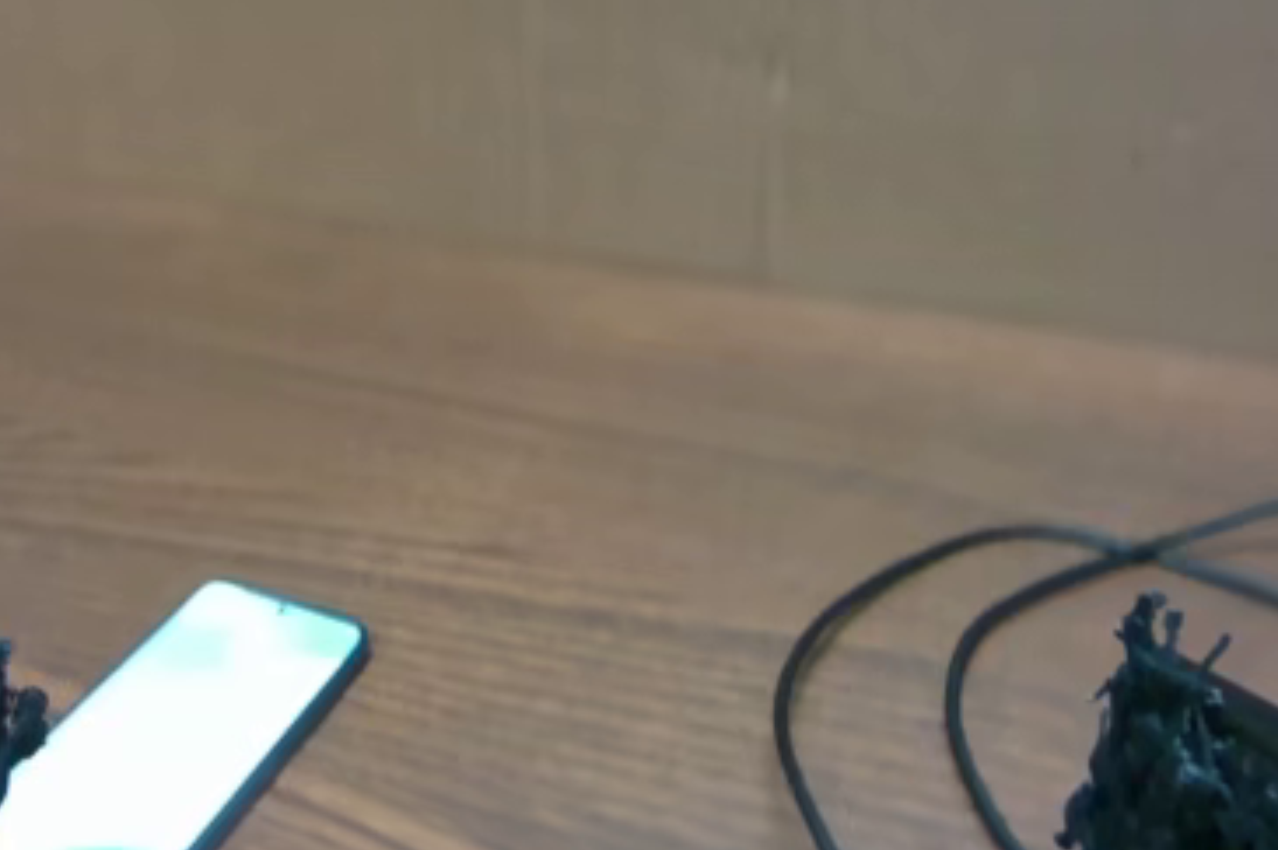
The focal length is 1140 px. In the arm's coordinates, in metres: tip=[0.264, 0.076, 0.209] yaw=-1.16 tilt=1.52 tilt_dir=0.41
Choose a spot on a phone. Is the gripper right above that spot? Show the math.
Phone: pixel (169, 711)
Going straight down, the gripper lands: below the image
Offset right in the image: about -0.136 m
Offset up in the image: about 0.200 m
Image right, in the arm's axes = (cos(yaw), sin(yaw)) = (cos(-1.16), sin(-1.16)) = (0.399, -0.917)
Image up, in the arm's axes = (-sin(yaw), cos(yaw)) = (0.917, 0.399)
Move = offset right * image right + offset up * image up = -0.136 * (0.399, -0.917) + 0.200 * (0.917, 0.399) = (0.129, 0.205) m
Goal = tip + move = (0.264, 0.076) + (0.129, 0.205) = (0.393, 0.281) m
Distance to move = sqrt(0.129^2 + 0.205^2) = 0.242 m
Lined up (within 0.02 m)? 0.242 >= 0.02, so no
